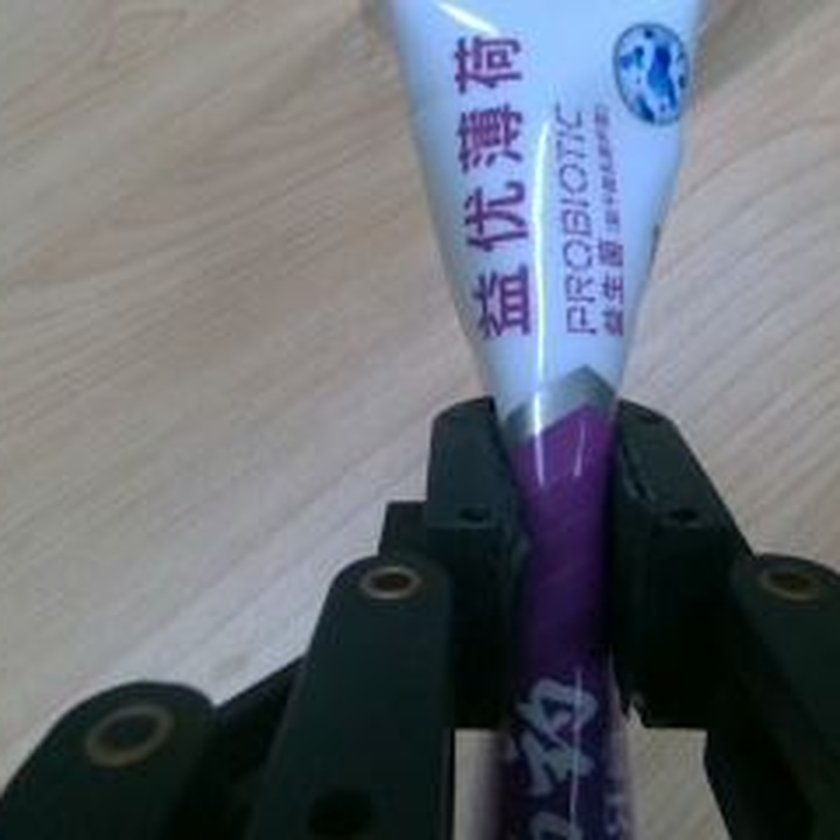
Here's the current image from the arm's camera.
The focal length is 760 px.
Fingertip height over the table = 8.6 cm
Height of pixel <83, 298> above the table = 0.0 cm
